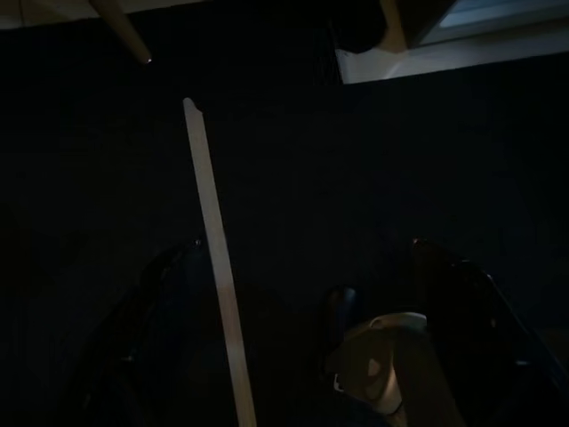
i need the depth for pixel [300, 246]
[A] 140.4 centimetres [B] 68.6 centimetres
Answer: B
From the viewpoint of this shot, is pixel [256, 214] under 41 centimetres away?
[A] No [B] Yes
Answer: A
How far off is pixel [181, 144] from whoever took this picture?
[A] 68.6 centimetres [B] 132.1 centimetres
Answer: A
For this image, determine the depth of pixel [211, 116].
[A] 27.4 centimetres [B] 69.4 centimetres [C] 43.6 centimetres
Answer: B
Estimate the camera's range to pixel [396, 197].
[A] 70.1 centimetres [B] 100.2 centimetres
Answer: A
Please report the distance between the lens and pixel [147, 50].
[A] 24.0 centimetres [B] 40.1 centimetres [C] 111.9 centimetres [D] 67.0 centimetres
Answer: D
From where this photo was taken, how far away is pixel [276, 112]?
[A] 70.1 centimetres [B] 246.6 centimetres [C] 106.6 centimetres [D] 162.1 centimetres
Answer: A
